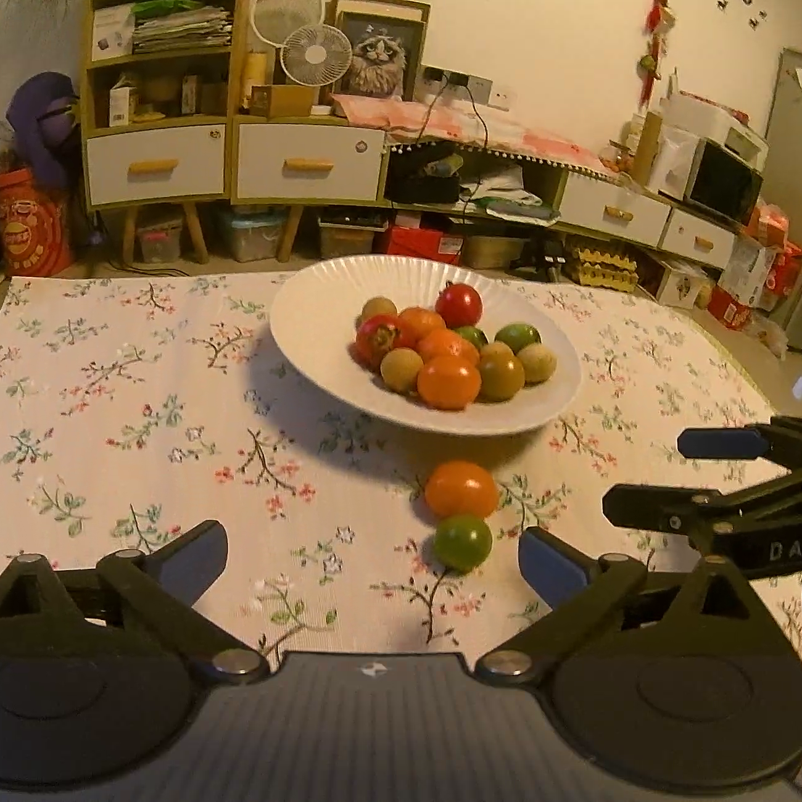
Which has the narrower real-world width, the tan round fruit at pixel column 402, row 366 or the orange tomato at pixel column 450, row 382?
The tan round fruit.
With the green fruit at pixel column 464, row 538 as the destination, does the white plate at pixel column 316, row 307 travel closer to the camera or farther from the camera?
Closer.
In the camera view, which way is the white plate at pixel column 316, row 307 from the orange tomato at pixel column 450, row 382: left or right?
Left.
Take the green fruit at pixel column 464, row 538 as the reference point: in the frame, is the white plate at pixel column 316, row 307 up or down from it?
Up.
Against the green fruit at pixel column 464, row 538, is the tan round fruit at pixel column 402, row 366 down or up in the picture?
Up.
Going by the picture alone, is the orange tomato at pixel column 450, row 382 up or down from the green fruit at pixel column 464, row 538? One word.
Up.
